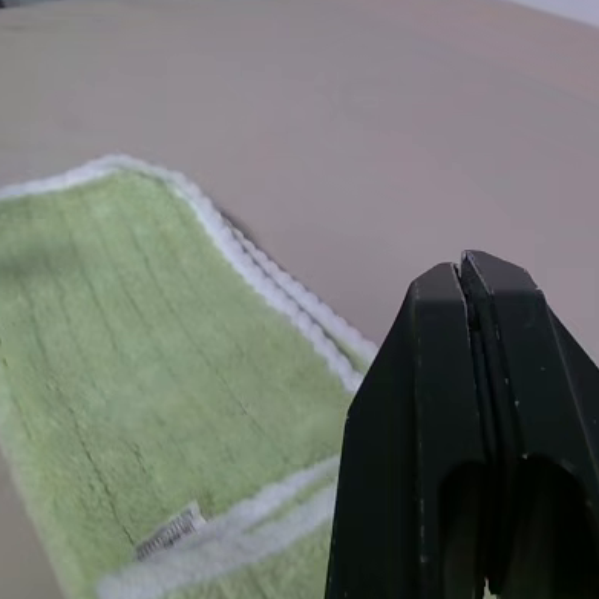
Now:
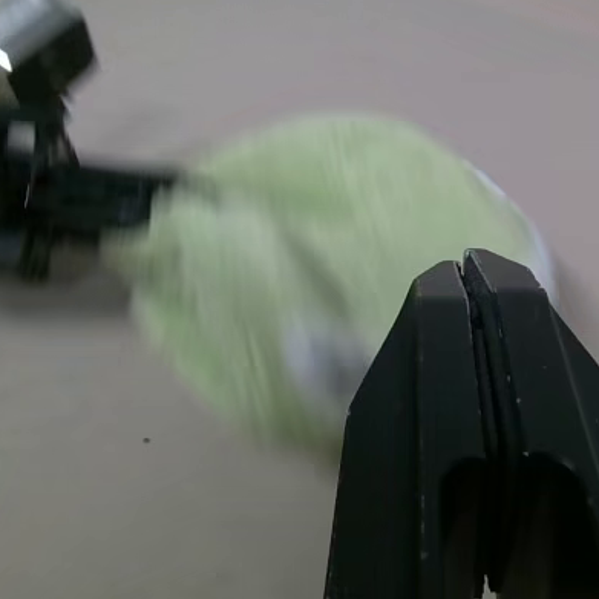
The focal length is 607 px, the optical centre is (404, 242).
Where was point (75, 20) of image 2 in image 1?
moved
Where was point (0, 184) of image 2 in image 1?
moved
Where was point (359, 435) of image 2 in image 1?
on the gripper
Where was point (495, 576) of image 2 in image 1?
on the gripper
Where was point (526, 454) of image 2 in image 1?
on the gripper
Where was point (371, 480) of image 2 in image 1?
on the gripper
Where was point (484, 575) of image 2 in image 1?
on the gripper
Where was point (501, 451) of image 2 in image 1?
on the gripper
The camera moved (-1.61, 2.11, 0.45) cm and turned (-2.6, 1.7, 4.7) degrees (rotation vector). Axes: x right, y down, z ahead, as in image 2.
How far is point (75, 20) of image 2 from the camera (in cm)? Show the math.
Same point in image 1: it moved, so can't triangulate
Depth: about 21.3 cm
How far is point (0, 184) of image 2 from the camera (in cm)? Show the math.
Same point in image 1: it moved, so can't triangulate
Depth: about 19.1 cm
